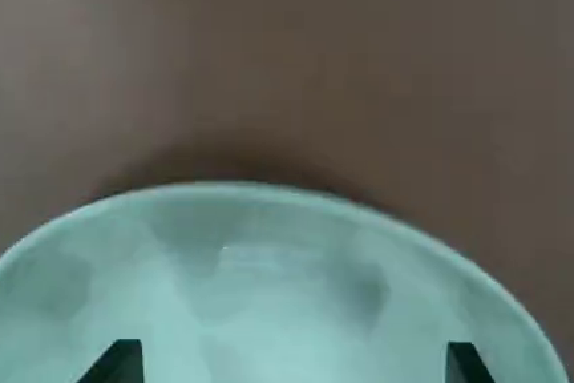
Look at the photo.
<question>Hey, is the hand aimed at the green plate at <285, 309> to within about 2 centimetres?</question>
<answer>Yes.</answer>
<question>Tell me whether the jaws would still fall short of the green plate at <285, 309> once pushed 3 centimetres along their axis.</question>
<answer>No.</answer>
